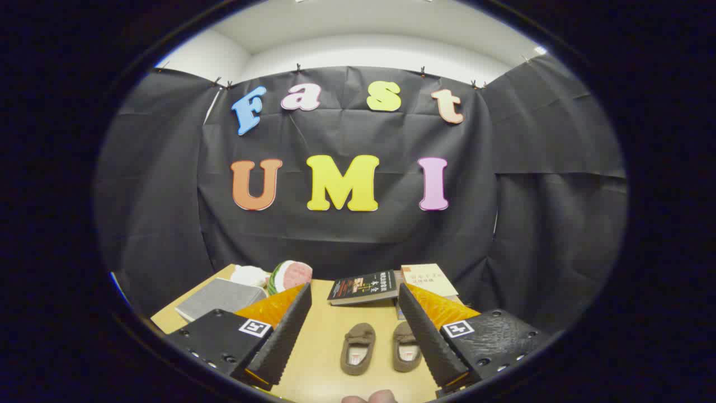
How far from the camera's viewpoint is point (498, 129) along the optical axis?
29.62 inches

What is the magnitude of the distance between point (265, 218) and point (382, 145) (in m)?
0.750

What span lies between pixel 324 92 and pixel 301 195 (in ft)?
2.228

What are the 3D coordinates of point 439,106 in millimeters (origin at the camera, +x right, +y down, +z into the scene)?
(445, -654, 824)

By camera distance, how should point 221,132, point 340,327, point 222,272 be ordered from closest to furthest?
point 340,327 → point 222,272 → point 221,132

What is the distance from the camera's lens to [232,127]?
0.820 meters

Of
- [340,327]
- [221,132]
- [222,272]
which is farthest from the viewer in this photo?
[221,132]

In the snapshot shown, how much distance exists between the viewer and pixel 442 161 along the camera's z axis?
34.12 inches

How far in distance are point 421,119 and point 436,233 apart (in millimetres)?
717

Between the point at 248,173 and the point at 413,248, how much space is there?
3.371 feet

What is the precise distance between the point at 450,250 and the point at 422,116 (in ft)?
2.873

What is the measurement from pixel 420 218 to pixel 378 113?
2.191 feet

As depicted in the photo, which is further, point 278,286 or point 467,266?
point 467,266

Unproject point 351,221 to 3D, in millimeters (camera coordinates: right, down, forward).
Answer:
(-60, 96, 885)

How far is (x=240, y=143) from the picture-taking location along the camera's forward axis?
832 millimetres

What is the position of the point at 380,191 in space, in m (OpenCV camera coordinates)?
(0.085, -0.074, 0.879)

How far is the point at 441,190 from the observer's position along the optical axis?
88.2 cm

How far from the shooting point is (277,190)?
0.858 metres

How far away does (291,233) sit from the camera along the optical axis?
2.865 ft

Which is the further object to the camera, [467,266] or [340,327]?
[467,266]

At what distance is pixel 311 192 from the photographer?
2.846ft

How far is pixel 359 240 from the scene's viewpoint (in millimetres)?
884

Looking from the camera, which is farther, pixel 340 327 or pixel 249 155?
pixel 249 155
